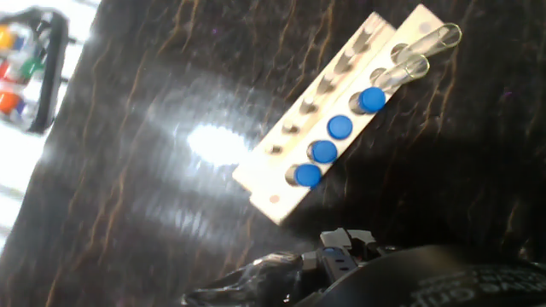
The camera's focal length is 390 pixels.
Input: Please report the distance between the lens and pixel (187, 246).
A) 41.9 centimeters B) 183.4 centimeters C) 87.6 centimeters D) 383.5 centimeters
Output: A
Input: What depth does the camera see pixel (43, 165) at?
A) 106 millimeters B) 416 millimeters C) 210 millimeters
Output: B
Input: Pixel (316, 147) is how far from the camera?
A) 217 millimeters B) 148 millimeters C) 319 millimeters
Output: C
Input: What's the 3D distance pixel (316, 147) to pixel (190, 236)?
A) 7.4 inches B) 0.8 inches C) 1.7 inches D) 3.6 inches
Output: A
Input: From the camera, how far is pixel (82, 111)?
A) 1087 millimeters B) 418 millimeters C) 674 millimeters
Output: B
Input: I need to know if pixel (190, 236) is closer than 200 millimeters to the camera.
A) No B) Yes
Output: A
